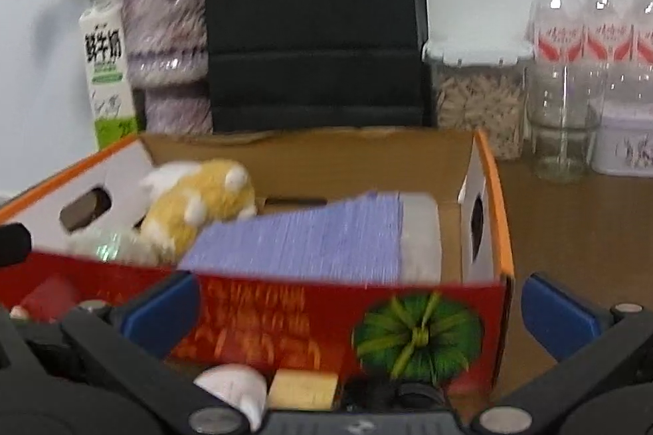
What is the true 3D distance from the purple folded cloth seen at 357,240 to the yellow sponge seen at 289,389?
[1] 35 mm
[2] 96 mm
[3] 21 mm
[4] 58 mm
[2] 96 mm
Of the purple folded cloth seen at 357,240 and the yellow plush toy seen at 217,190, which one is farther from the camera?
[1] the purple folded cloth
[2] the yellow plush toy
[2] the yellow plush toy
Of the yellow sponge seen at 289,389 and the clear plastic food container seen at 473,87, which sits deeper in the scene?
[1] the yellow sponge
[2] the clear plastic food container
[2] the clear plastic food container
